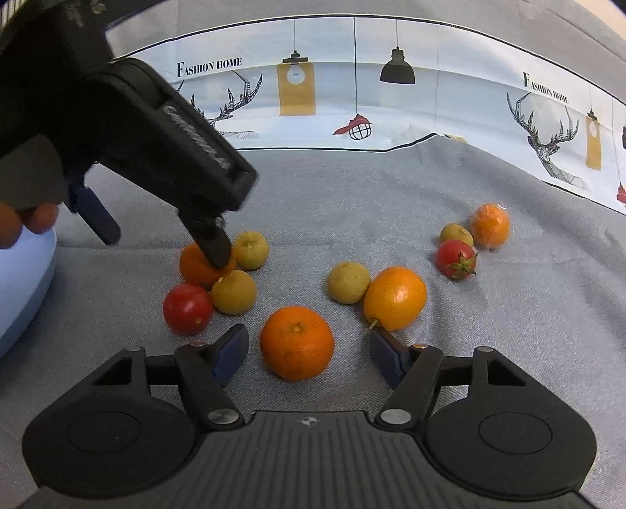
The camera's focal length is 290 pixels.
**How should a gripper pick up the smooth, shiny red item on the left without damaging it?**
Close the jaws slowly around its sides with light pressure so the skin doesn't split.

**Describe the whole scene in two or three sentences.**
Small round orange, red and yellowish-green produce lies scattered on a grey cloth with a printed white border. A black gripper reaches in from the upper left over some of it, while another black gripper sits along the bottom edge. Part of a pale rounded object and some fingertips show at the left.

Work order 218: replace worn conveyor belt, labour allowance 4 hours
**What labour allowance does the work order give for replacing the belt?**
The labour allowance is 4 hours.

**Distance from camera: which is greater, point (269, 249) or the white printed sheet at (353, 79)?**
white printed sheet at (353, 79)

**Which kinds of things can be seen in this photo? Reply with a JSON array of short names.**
["orange citrus fruits", "red tomatoes", "yellowish-green round fruits", "black grippers", "grey cloth", "white printed border", "pale rounded object", "fingertips"]

